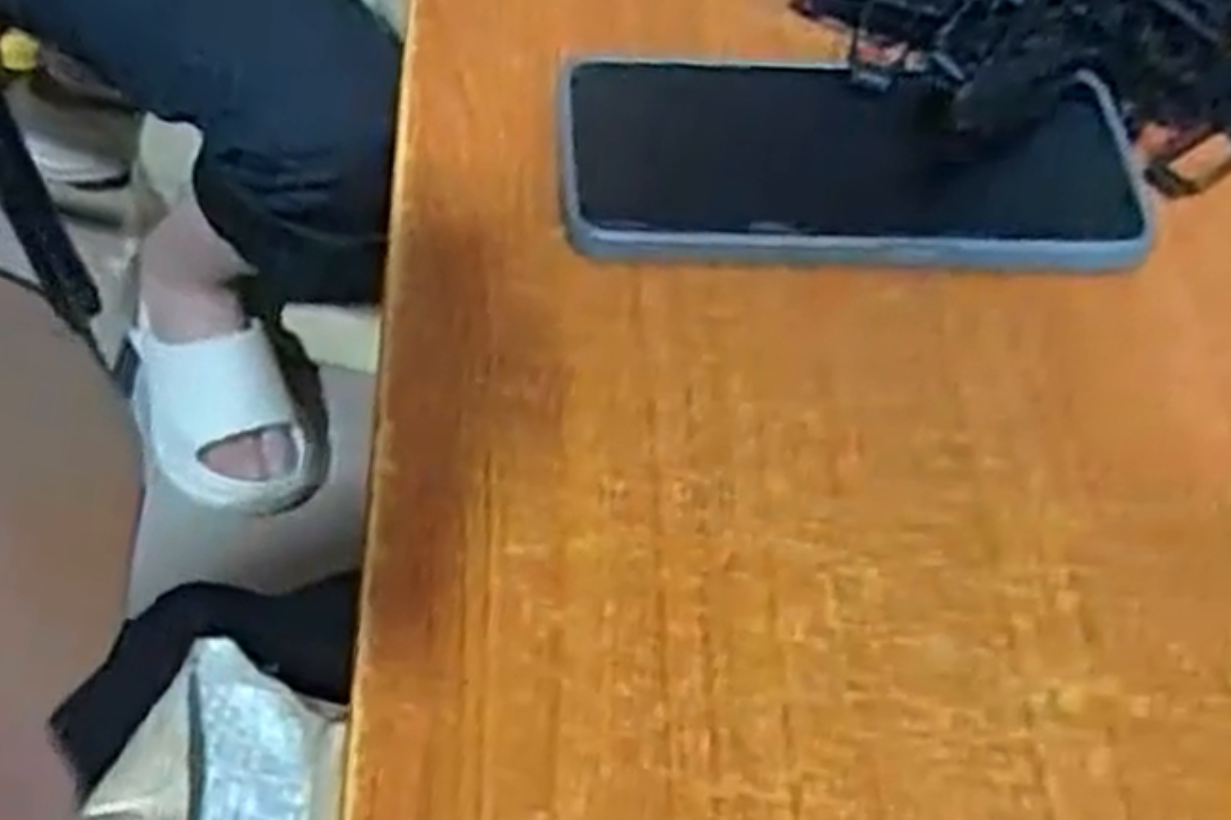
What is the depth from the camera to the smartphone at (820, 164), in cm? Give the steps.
Opposite edges: (558, 160), (1144, 180)
Real size across the line of sight ≈ 17.1 cm
Apparent size = √((1144 − 558)² + (180 − 160)²) = 586 px
Focal length ≈ 1470 px
Depth = focal length × real size ÷ apparent size = 1470 × 17.1 ÷ 586 = 42.9 cm
